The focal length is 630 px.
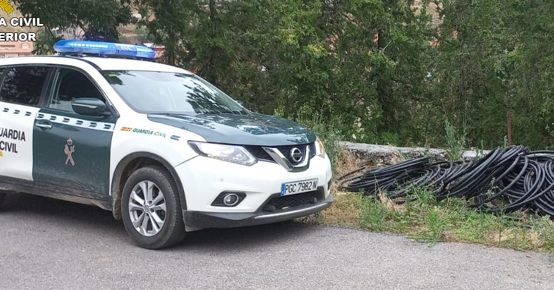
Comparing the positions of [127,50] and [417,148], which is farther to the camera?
[417,148]

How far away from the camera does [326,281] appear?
4924 mm

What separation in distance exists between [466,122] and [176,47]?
8249 millimetres

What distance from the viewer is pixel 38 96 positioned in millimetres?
6998

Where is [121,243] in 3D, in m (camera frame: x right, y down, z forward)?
(-1.51, 0.96, 6.18)

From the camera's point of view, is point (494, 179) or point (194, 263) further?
point (494, 179)

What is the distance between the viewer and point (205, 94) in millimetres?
7237

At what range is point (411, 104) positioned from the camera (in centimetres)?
1642

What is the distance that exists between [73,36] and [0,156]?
7.48 metres

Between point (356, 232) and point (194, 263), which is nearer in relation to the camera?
point (194, 263)

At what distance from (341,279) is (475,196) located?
9.99 feet

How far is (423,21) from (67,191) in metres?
11.5

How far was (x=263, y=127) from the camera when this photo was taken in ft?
20.6

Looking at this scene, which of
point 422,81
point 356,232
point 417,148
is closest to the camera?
point 356,232

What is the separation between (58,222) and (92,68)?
5.92 feet

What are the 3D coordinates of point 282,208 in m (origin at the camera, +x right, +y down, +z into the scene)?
(0.05, 0.60, 6.02)

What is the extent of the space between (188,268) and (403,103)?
12.0m

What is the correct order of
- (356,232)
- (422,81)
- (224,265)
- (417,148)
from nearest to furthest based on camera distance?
(224,265) → (356,232) → (417,148) → (422,81)

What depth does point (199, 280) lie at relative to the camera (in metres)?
5.00

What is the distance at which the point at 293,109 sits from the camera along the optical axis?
15.7 metres

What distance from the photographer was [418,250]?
19.0ft

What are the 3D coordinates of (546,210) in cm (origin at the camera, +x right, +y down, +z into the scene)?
(285, 69, 666)

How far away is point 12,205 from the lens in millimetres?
8002
